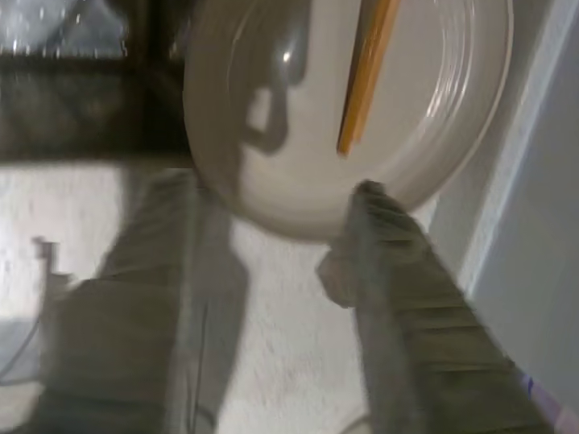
How far does the plate @ [421, 76] lie from the point of view of this shot in m? Use a full sentence.
=> The plate @ [421, 76] has a depth from the camera of 0.328 meters.
Depth reading at the point at [252, 308] in m? Tell me briefly.
=> The scene depth at the point at [252, 308] is 0.365 meters.
Estimate the distance from the camera to the point at [228, 36]. Measure in m. Tell me briefly.
=> The depth of the point at [228, 36] is 0.270 meters.
What distance is the point at [327, 178] from the camera at in m? Use a full sentence.
=> The distance from the camera to the point at [327, 178] is 0.336 meters.
